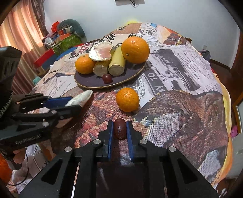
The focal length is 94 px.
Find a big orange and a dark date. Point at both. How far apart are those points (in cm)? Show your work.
Big orange: at (134, 49), depth ~ 17.1 cm
Dark date: at (120, 128), depth ~ 11.6 cm
Gap across the image ~ 14.4 cm
Depth gap = 17.1 - 11.6 = 5.5 cm
Total distance = sqrt(gap across the image**2 + depth gap**2) = sqrt(14.4**2 + 5.5**2) = 15.4 cm
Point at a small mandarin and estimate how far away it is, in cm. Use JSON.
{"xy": [127, 99], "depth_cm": 13.0}
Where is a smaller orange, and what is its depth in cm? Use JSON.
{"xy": [85, 64], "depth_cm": 21.1}
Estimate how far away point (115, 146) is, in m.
0.113
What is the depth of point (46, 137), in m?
0.065
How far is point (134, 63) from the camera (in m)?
0.202
